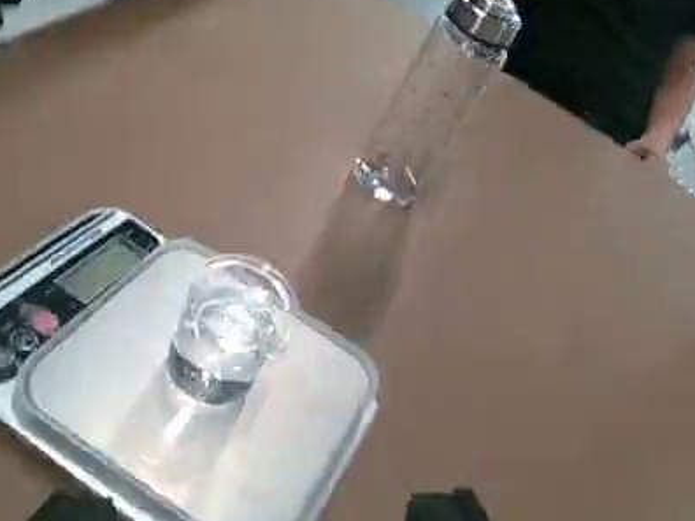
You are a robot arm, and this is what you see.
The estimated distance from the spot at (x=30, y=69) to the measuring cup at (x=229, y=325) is 0.30 m.
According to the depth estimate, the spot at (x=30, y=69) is 0.49 m from the camera.
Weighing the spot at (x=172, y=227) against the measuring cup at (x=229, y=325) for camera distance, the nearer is the measuring cup at (x=229, y=325).
